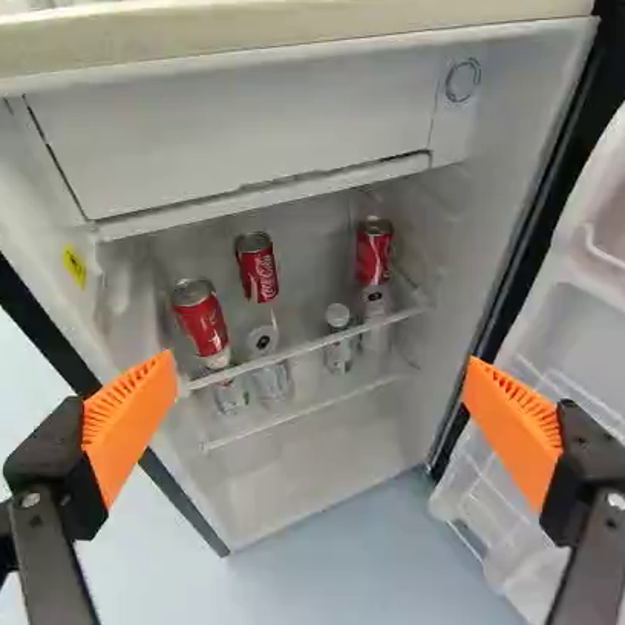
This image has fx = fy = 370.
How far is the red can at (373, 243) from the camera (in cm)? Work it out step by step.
True span ≈ 10.9 cm
Edges: (371, 283), (376, 216)
Span in pixels = sqrt((376 - 371)^2 + (283 - 216)^2) = 67 px
Depth = focal length * true span / span in pixels = 370 * 10.9 / 67 = 60.2 cm
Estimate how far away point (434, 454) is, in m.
0.718
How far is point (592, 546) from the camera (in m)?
0.091
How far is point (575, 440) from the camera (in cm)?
11.5
